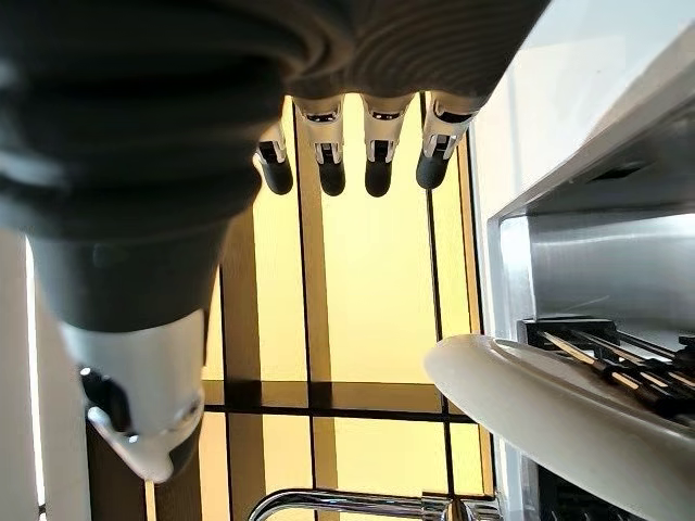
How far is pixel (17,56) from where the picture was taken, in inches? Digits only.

1.6

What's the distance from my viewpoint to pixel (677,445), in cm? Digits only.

16.6

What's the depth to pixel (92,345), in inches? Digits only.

2.6

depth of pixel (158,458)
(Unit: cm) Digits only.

9.4

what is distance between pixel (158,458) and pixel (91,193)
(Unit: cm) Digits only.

7.6

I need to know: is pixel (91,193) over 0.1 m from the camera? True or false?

false

